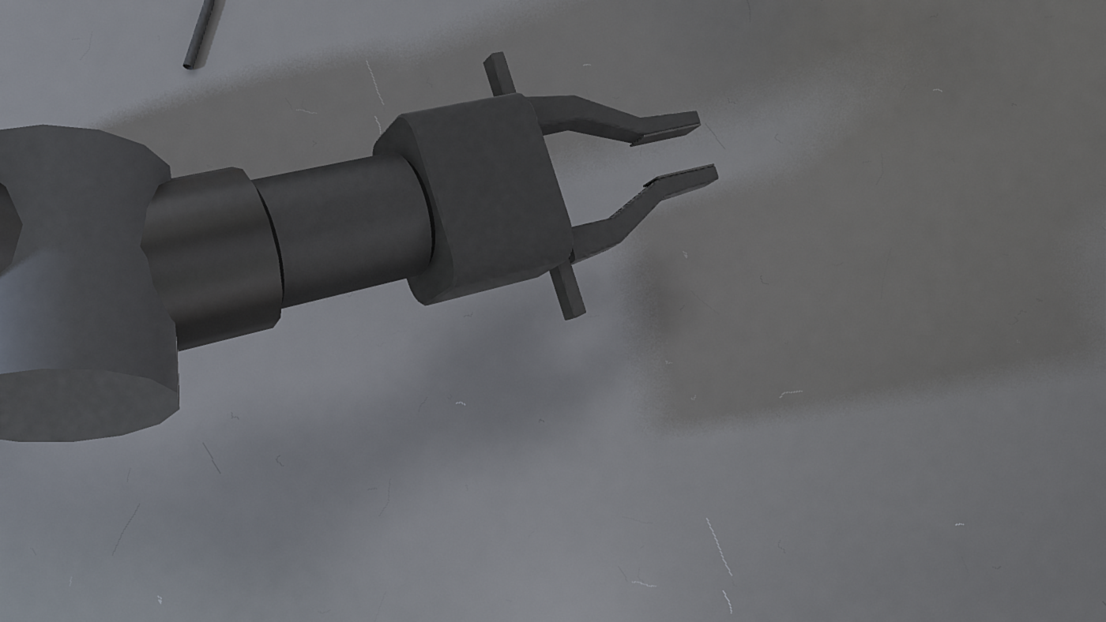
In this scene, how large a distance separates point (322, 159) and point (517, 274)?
19.3 centimetres

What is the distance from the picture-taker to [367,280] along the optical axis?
0.506 meters

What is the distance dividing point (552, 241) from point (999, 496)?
25.2 cm

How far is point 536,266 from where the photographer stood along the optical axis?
52.6 centimetres

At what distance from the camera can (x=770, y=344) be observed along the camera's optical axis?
643 mm

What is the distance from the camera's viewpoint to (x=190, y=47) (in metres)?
0.698

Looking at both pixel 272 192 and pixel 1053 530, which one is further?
pixel 1053 530

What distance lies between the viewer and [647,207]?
0.563 metres

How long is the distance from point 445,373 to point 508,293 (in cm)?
5.0

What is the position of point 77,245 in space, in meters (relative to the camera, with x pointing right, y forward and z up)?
(-0.154, 0.436, 0.021)

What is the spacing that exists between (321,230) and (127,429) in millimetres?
100

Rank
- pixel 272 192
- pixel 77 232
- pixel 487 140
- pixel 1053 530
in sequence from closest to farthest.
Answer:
pixel 77 232
pixel 272 192
pixel 487 140
pixel 1053 530

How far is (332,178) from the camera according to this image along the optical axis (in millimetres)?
497

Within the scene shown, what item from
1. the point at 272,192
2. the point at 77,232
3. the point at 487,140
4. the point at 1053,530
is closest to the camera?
the point at 77,232

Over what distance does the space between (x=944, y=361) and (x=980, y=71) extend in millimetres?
162

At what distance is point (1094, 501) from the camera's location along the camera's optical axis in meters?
0.615

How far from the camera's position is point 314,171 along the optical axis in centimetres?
50.0

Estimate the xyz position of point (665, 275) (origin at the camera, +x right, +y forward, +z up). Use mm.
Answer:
(55, 656, 17)

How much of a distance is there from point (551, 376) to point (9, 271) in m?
0.275

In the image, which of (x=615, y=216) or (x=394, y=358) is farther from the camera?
(x=394, y=358)

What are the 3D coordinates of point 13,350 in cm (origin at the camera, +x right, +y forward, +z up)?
(-16.8, 41.9, -1.2)

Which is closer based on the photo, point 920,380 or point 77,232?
point 77,232

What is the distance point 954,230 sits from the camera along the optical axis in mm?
663
